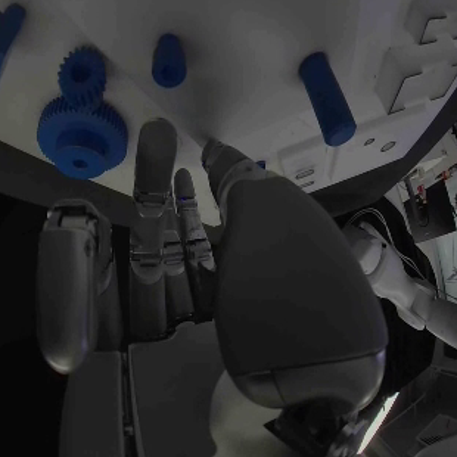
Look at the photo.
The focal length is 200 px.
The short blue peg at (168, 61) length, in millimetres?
18
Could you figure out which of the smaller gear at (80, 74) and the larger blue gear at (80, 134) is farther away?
larger blue gear
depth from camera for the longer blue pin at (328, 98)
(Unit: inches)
3.1
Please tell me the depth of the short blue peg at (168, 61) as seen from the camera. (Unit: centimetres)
6.2
